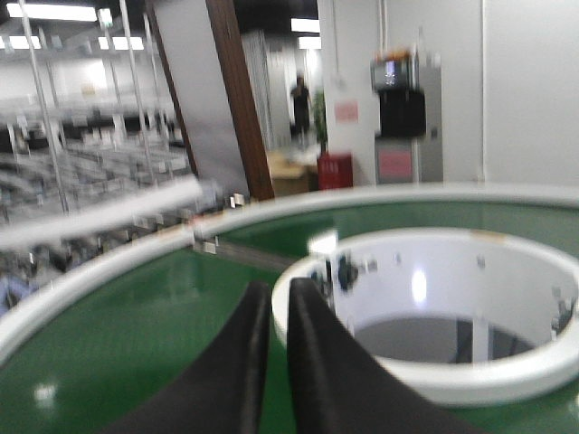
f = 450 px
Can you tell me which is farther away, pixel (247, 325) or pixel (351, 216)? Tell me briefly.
From the camera's viewpoint, the farther of pixel (247, 325) and pixel (351, 216) is pixel (351, 216).

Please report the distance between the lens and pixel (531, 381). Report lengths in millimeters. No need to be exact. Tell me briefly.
Pixel (531, 381) is at a depth of 595 mm.

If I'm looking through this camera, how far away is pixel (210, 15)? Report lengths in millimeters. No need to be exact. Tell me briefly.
The camera sees pixel (210, 15) at a depth of 1886 mm.

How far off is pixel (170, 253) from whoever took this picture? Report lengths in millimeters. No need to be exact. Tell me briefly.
The distance from the camera to pixel (170, 253) is 1328 mm.

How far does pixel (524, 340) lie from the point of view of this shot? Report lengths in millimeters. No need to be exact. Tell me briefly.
In this image, the depth of pixel (524, 340) is roughly 1018 mm.

